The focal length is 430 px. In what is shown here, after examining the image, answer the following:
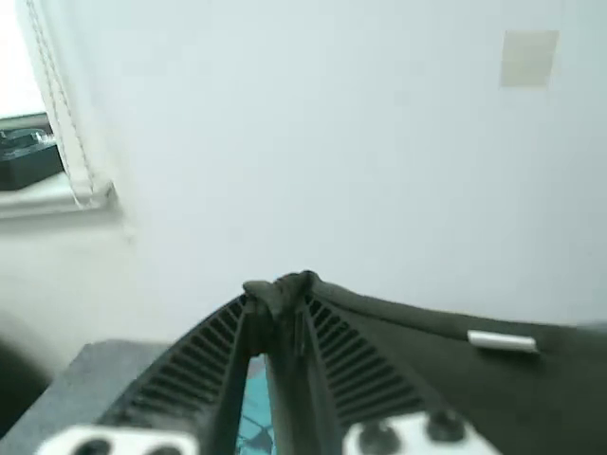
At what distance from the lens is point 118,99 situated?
480mm

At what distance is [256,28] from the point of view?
0.445 meters

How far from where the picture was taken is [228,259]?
591 millimetres

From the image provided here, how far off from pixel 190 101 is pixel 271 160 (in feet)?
0.375

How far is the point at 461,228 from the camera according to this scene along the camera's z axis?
56.4 cm

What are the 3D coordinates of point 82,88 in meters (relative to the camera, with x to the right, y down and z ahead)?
(-0.232, -0.147, 0.474)

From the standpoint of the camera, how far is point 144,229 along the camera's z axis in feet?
1.852

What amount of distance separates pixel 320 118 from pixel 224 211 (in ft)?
0.566

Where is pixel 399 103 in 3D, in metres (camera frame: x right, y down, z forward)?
(0.118, -0.134, 0.484)

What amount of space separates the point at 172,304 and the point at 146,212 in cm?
14.9

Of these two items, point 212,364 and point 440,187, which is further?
point 440,187

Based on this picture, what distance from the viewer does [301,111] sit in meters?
0.488

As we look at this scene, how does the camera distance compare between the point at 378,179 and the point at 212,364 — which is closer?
the point at 212,364

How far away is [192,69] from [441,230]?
0.364 meters

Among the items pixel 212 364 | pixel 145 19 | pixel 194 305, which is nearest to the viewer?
pixel 212 364

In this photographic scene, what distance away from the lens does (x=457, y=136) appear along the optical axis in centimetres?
50.2

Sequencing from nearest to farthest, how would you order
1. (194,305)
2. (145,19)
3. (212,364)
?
1. (212,364)
2. (145,19)
3. (194,305)

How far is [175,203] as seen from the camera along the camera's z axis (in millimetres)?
546

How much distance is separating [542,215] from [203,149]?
431mm

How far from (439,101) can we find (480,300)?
29.8 cm

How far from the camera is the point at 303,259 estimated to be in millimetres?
590

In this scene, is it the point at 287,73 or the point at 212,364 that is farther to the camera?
the point at 287,73

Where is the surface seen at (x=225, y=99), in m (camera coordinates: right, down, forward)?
(-0.077, -0.139, 0.481)
